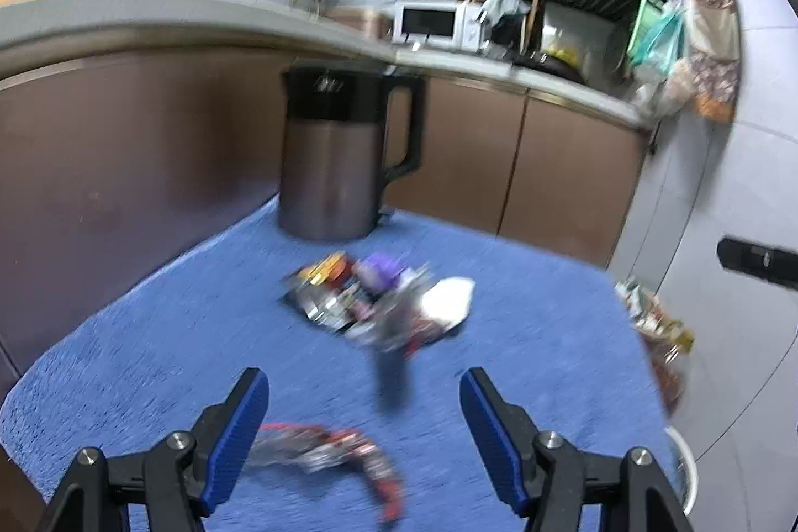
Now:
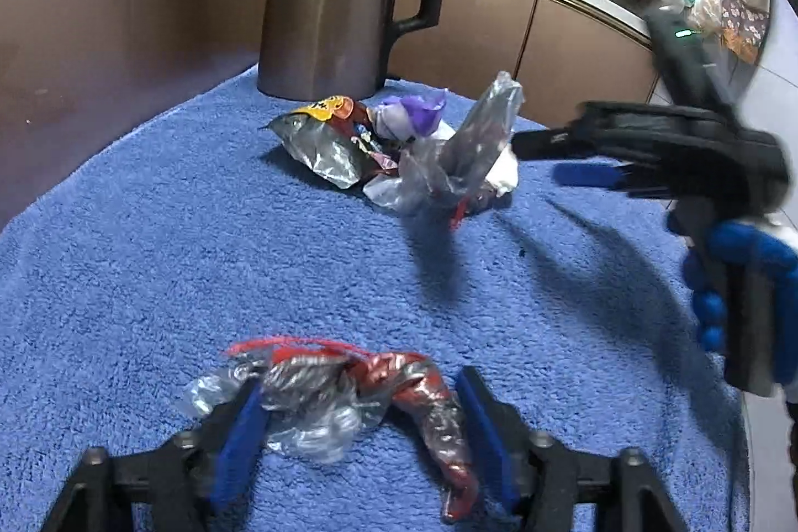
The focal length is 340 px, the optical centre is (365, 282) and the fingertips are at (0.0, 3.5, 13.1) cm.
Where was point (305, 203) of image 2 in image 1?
[307, 340]
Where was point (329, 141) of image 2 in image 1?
[324, 296]
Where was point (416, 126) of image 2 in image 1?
[385, 284]
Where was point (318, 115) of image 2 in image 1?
[318, 275]
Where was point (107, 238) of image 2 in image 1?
[172, 351]
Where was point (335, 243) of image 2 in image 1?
[324, 370]
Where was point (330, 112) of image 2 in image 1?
[326, 274]
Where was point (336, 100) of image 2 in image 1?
[331, 262]
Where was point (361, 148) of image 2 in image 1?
[347, 300]
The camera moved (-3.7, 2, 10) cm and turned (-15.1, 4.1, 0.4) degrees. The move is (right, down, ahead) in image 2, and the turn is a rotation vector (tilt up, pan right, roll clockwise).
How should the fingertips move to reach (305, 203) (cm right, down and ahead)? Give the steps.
In image 1: (307, 340)
Lens distortion: too large to triangulate
Estimated depth ≈ 19.7 cm
Right of the camera ≈ -3.6 cm
Down from the camera ≈ -4.7 cm
From the fingertips = (right, down, depth) - fingertips = (-3.6, -4.7, 19.7) - (0.0, 3.5, 13.1) = (-3.6, -8.2, 6.6) cm
Is that point where the fingertips would close? no
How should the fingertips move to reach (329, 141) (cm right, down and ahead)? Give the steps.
In image 1: (324, 296)
Lens distortion: too large to triangulate
Estimated depth ≈ 19.9 cm
Right of the camera ≈ -2.3 cm
Down from the camera ≈ -8.8 cm
From the fingertips = (right, down, depth) - fingertips = (-2.3, -8.8, 19.9) - (0.0, 3.5, 13.1) = (-2.3, -12.3, 6.8) cm
Is that point where the fingertips would close? no
